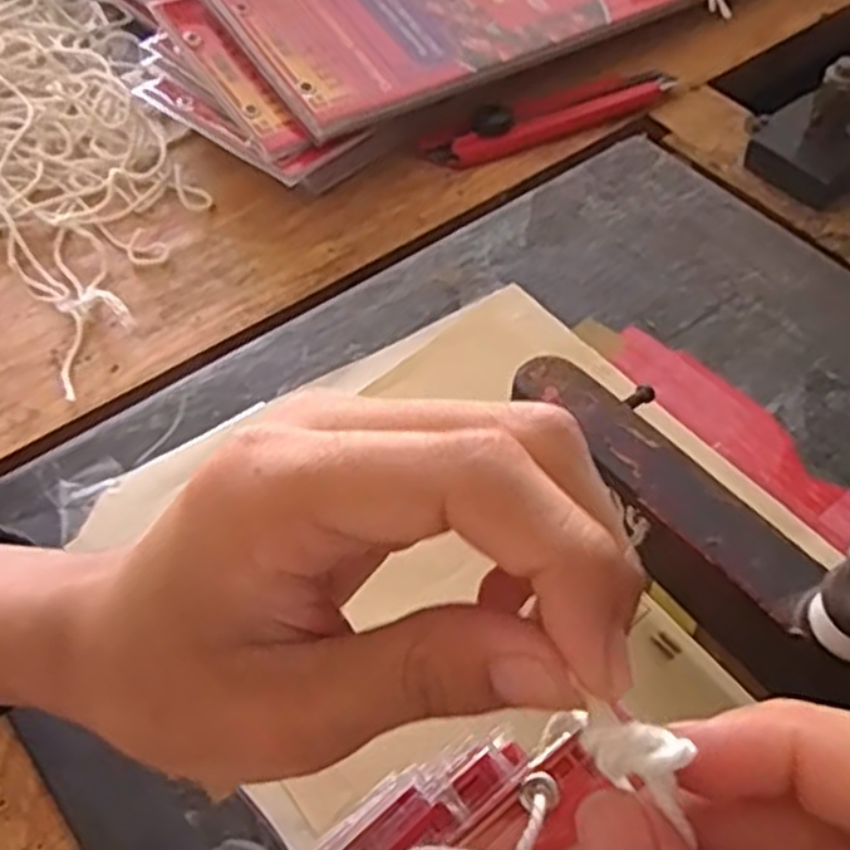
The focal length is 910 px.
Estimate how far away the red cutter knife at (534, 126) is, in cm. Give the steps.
Opposite edges: (427, 157), (670, 76)
Real size across the view ~ 13.5 cm
Size in the image = sqrt((670 - 427)**2 + (157 - 76)**2) = 256 px
Depth = focal length * real size / size in the image = 910 * 13.5 / 256 = 48.0 cm
